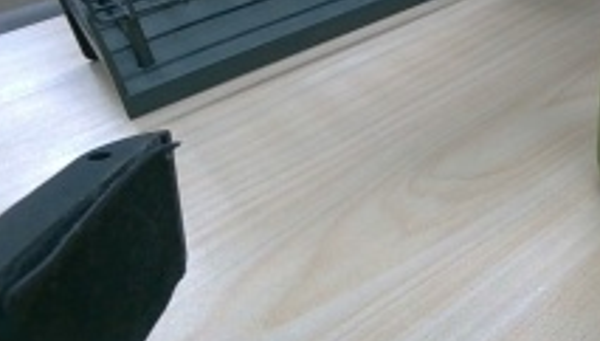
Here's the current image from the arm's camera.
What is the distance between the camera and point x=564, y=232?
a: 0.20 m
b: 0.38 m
a
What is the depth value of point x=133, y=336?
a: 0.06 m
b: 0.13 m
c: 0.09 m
c
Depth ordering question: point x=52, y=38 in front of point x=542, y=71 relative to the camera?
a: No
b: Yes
a
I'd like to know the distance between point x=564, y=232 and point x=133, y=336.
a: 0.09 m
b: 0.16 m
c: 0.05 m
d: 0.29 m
b
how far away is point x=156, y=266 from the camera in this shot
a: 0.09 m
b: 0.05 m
a
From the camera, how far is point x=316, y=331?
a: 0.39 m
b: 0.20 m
b
